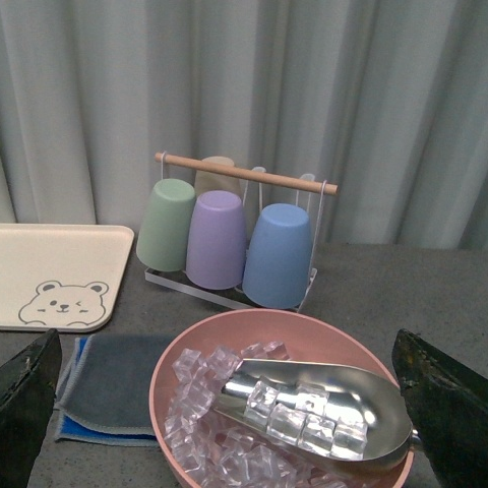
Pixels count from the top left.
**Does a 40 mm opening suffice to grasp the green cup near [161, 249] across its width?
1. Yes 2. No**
2. No

